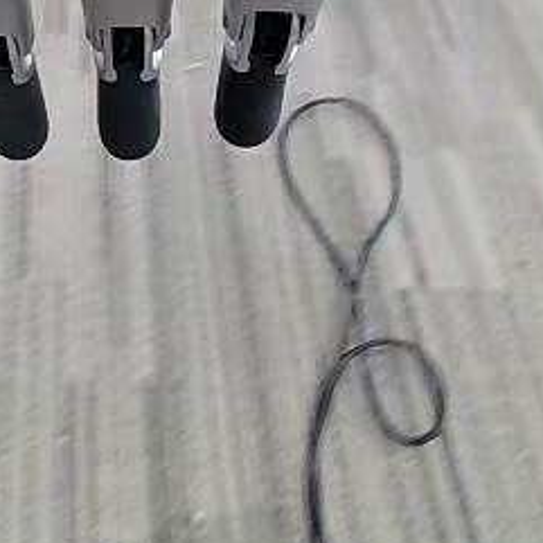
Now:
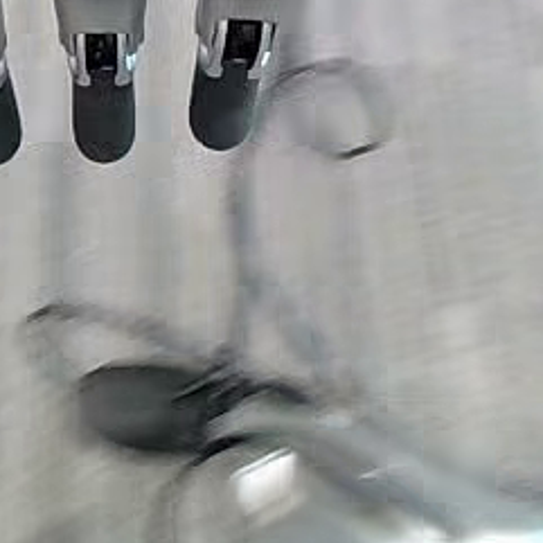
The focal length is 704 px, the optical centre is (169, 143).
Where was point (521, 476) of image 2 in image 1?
out of view
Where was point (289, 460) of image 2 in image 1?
out of view
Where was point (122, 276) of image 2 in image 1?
out of view
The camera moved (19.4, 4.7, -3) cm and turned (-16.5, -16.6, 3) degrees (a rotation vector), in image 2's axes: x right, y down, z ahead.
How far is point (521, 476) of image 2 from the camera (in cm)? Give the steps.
In image 1: out of view, so can't triangulate
Depth by eye ≈ 44.0 cm
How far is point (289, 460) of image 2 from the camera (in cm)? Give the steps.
In image 1: out of view, so can't triangulate
Depth by eye ≈ 45.6 cm
